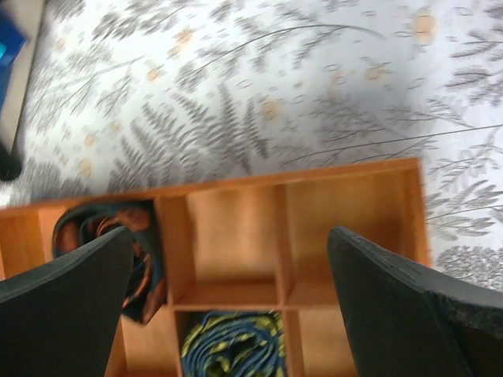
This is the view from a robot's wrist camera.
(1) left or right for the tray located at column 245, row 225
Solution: right
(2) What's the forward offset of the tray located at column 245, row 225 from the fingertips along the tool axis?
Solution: ~0.073 m
